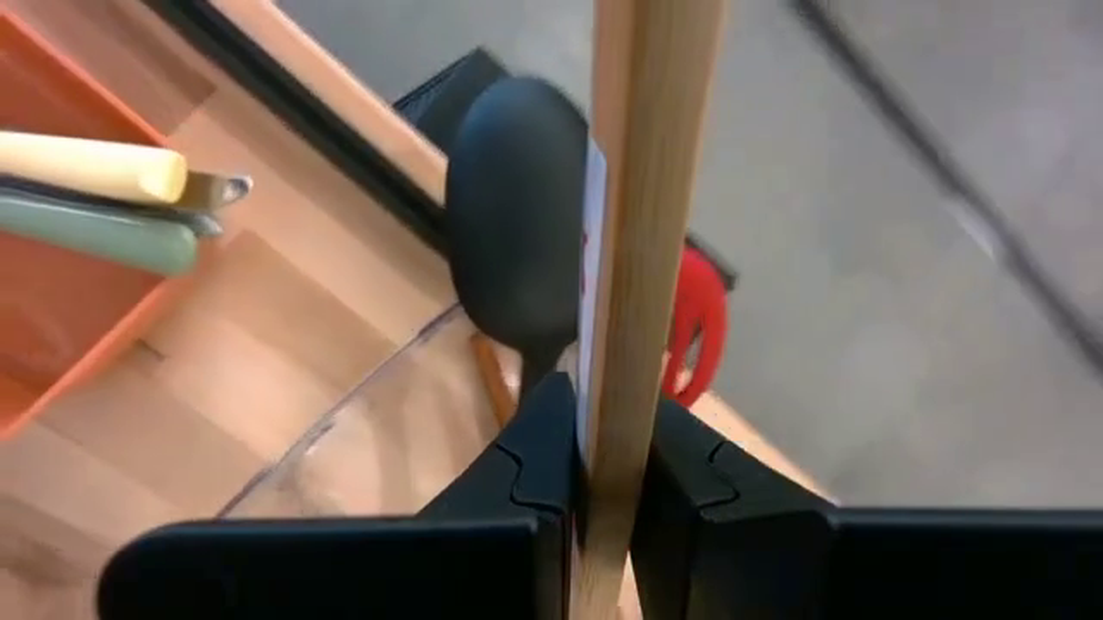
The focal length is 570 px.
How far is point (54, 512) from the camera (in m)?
0.27
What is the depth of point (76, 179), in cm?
20.0
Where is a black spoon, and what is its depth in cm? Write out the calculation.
Position in the image: (514, 183)
Edges: (507, 344), (521, 77)
Span in pixels = sqrt((521 - 507)^2 + (344 - 77)^2) = 267 px
True span ≈ 10.1 cm
Depth = focal length * true span / span in pixels = 570 * 10.1 / 267 = 21.6 cm
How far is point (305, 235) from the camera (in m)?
0.30
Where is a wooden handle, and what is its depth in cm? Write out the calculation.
Position in the image: (121, 171)
Edges: (89, 192), (95, 140)
Span in pixels = sqrt((95 - 89)^2 + (192 - 140)^2) = 52 px
True span ≈ 1.8 cm
Depth = focal length * true span / span in pixels = 570 * 1.8 / 52 = 19.7 cm
